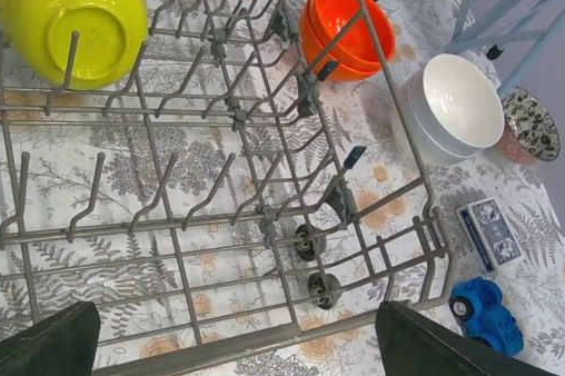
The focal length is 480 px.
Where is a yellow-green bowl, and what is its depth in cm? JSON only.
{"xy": [49, 6], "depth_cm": 31.4}
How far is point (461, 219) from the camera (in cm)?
60.1
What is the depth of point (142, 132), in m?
0.44
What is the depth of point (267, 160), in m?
0.49
